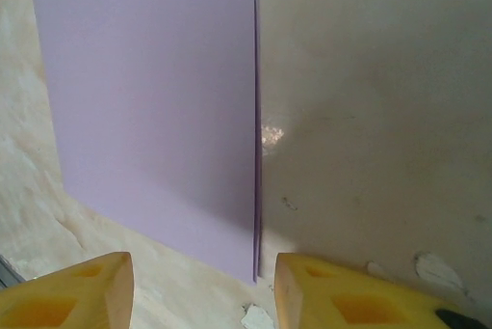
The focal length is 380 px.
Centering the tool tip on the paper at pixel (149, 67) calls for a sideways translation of 0.6 inches left.
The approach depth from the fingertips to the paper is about 1.5 inches.
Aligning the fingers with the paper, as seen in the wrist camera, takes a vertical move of 1.6 inches up.
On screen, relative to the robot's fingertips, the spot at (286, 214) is higher.
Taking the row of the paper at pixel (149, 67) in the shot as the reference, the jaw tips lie below it.
